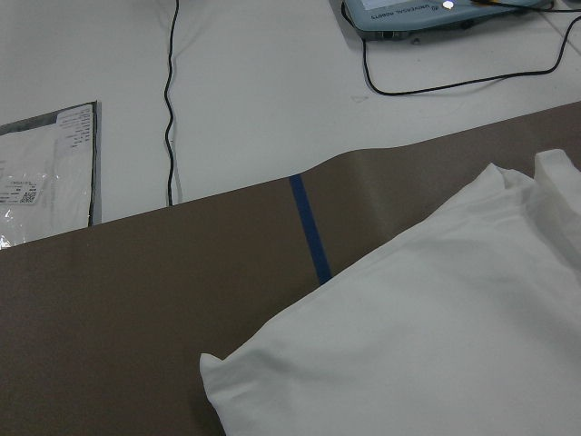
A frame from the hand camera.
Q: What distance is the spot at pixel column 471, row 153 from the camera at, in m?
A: Approximately 0.352m.
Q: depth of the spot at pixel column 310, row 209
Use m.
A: Approximately 0.339m.
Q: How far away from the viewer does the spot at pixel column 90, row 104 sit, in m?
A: Approximately 0.598m.
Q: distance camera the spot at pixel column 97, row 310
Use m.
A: Approximately 0.316m.
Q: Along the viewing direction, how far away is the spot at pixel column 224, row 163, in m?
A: Approximately 0.514m.
